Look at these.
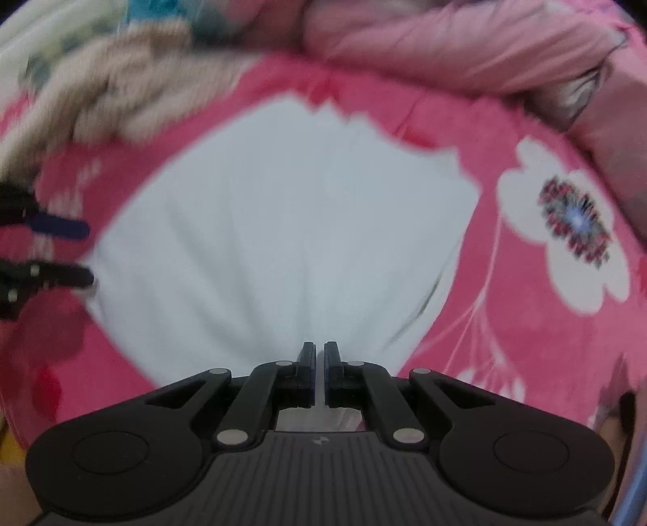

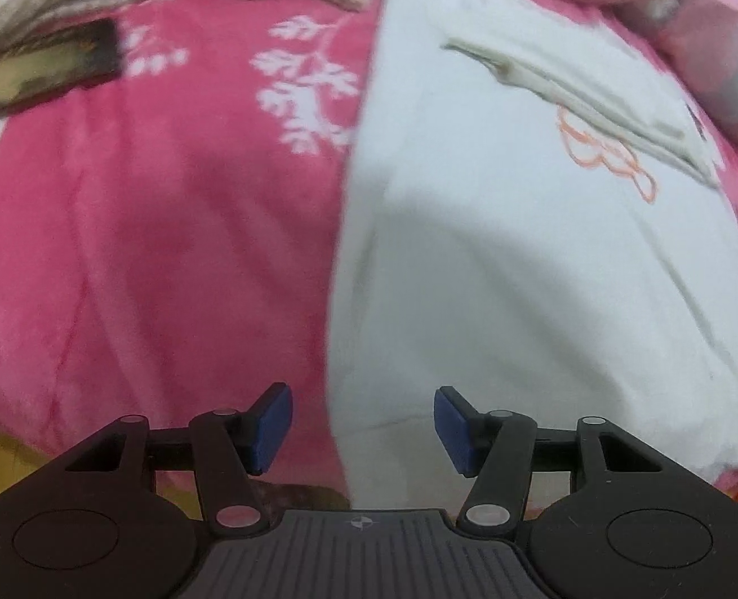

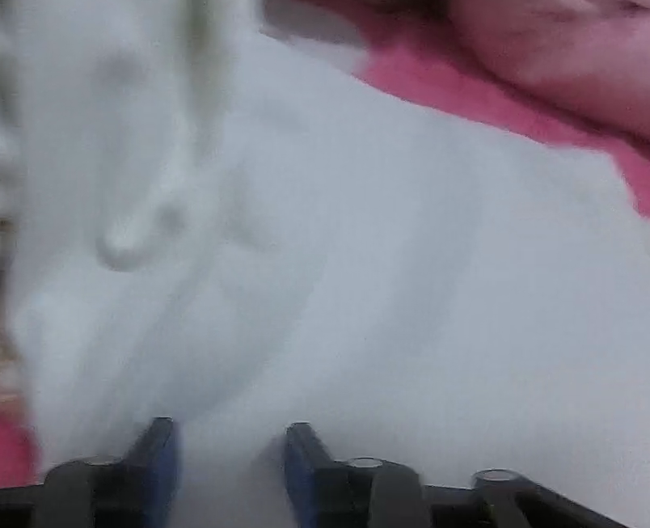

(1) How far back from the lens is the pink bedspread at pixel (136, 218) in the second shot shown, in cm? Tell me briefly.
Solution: 17.9 cm, roughly.
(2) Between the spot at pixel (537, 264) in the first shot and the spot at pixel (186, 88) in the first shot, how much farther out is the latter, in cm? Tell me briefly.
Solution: My estimate is 8.3 cm.
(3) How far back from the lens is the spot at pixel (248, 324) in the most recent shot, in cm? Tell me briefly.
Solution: About 15.9 cm.
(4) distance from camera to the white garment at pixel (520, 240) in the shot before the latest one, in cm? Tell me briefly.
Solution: 24.8 cm.
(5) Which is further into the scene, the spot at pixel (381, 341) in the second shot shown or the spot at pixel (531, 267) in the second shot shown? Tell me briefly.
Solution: The spot at pixel (531, 267) in the second shot shown sits farther back.
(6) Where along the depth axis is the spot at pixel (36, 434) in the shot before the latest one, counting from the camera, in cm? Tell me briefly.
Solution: Estimated at 14.0 cm.
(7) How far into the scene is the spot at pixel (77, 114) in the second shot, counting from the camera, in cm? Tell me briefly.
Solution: Approximately 18.3 cm.
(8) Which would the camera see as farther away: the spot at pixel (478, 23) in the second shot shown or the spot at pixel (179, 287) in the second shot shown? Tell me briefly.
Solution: It's the spot at pixel (478, 23) in the second shot shown.
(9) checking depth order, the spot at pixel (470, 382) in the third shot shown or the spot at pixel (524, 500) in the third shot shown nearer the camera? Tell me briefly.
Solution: The spot at pixel (524, 500) in the third shot shown is closer to the camera.
